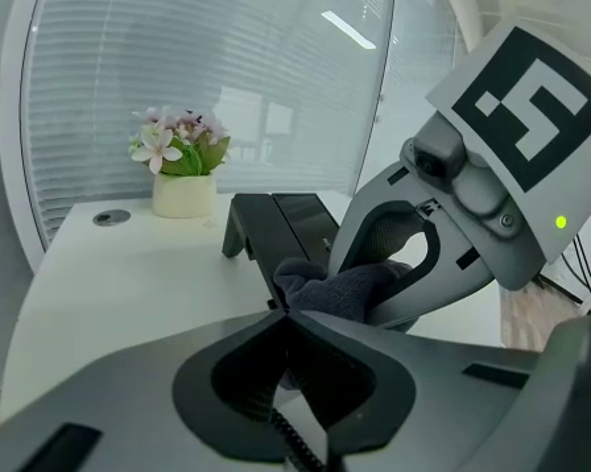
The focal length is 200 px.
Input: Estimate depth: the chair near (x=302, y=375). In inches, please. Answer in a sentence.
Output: This photo doesn't show any chair.
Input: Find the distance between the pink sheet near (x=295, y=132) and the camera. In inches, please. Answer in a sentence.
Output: This photo doesn't show any pink sheet.
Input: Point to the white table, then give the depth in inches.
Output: (x=115, y=284), 6.7 inches
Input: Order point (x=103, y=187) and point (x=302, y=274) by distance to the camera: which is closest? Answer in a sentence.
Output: Point (x=103, y=187) and point (x=302, y=274) differ in depth, and the closer of them is point (x=302, y=274).
